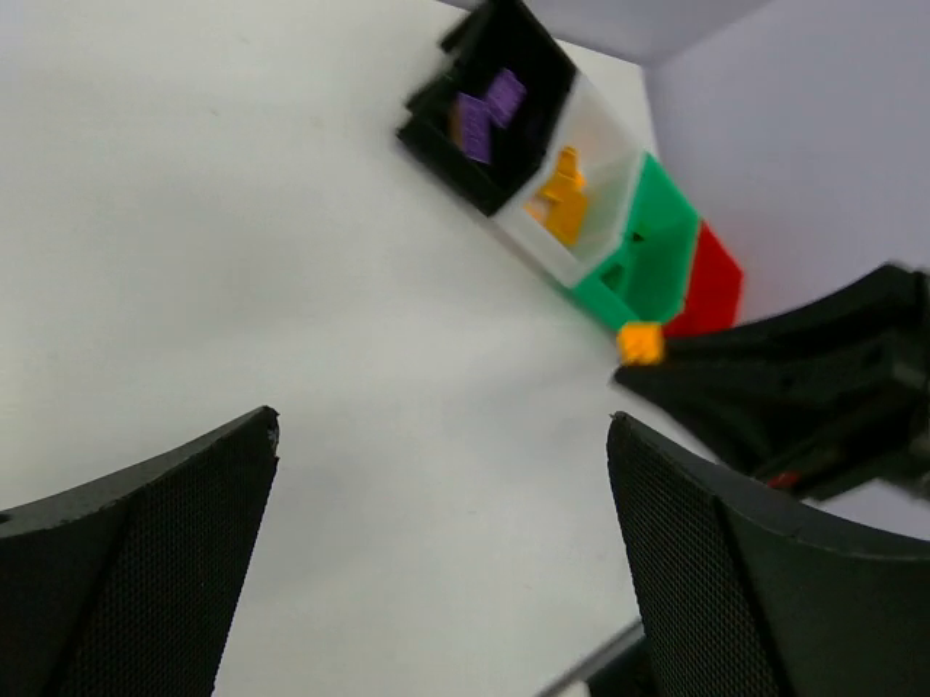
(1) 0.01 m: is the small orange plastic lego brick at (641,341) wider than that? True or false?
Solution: True.
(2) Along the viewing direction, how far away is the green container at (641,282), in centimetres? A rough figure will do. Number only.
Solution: 70
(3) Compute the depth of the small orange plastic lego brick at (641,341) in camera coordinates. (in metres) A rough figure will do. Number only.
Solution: 0.28
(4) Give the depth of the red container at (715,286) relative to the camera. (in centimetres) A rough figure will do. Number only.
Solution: 74
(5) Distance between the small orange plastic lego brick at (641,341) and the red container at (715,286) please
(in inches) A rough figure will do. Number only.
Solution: 21
